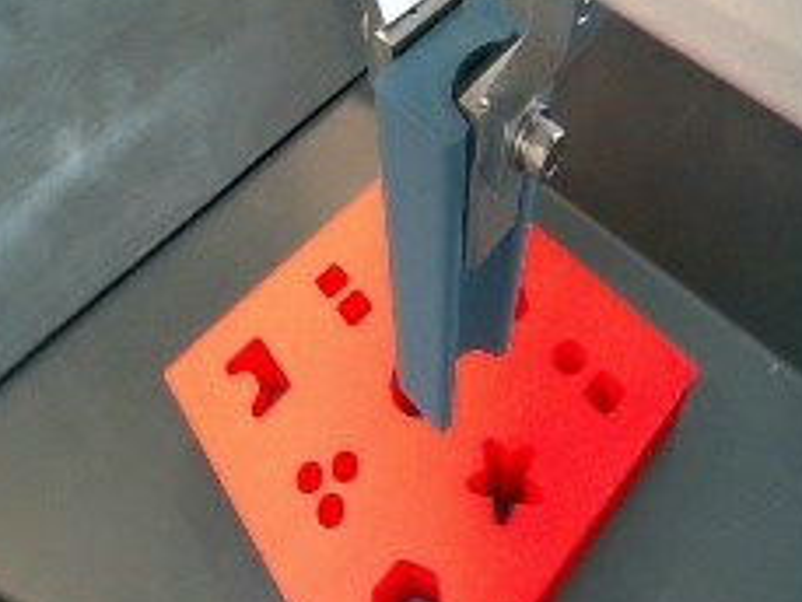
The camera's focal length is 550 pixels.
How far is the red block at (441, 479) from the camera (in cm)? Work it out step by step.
Real size ~ 23.3 cm
Opposite edges: (240, 304), (559, 583)
Apparent size = sqrt((559 - 240)**2 + (583 - 304)**2) = 424 px
Distance = focal length * real size / apparent size = 550 * 23.3 / 424 = 30.2 cm
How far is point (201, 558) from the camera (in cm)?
33.6
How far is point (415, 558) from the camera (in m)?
0.274
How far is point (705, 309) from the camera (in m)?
0.383
